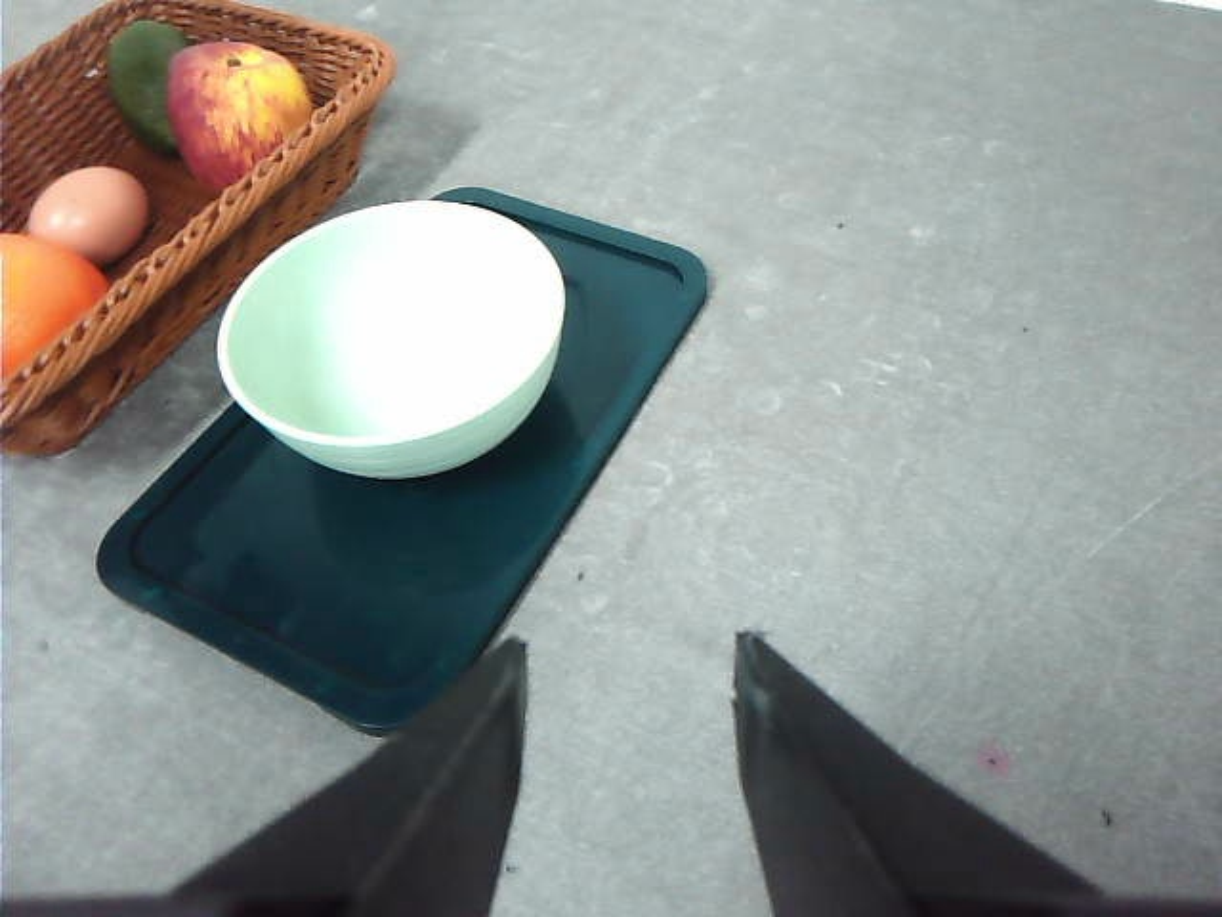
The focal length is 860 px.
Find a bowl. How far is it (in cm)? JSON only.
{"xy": [396, 335], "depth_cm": 38.7}
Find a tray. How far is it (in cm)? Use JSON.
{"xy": [384, 575], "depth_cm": 33.9}
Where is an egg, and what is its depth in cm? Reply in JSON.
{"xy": [88, 213], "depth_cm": 41.3}
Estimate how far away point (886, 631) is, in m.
0.321
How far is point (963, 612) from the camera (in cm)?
32.5
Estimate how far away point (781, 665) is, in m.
0.114
